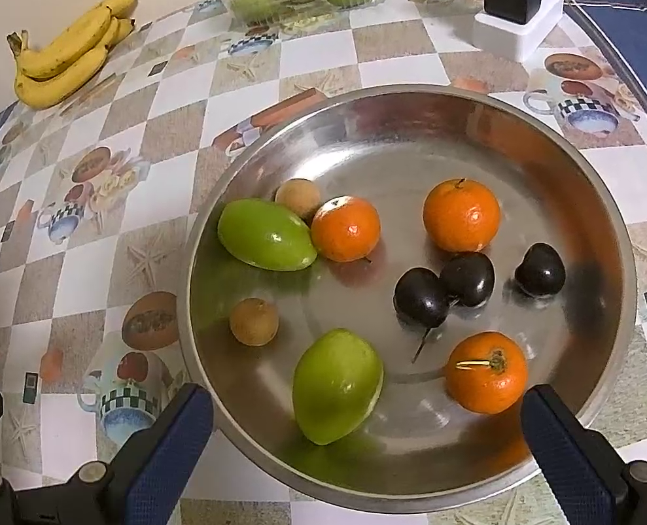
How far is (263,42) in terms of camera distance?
353mm

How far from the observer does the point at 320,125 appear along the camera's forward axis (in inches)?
9.65

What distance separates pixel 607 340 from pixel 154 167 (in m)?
0.335

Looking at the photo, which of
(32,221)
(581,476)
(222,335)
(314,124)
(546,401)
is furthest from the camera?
(32,221)

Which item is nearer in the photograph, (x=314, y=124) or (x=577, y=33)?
(x=314, y=124)

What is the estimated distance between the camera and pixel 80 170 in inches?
13.53

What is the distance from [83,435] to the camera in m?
0.217

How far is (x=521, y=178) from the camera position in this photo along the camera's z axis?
0.215 meters

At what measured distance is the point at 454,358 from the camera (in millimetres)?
165

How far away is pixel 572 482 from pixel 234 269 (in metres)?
0.200

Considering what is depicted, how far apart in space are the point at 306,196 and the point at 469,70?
0.173 metres

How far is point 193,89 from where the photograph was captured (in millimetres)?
342

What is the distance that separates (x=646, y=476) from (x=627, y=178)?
22.6 centimetres

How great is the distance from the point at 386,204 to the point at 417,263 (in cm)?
4.3

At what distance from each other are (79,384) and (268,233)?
175 mm

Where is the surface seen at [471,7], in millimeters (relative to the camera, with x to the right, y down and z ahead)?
(137, -253, 316)

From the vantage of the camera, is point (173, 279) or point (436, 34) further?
point (436, 34)

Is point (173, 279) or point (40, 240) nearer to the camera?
point (173, 279)

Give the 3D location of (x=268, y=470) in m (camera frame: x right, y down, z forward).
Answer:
(-0.025, 0.089, 0.155)

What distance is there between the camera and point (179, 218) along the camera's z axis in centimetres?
27.5

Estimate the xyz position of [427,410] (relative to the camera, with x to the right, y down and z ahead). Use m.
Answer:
(0.050, 0.072, 0.180)

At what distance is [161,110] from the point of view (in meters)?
0.342

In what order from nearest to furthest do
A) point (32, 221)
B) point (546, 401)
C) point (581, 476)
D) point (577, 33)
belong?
point (581, 476), point (546, 401), point (577, 33), point (32, 221)
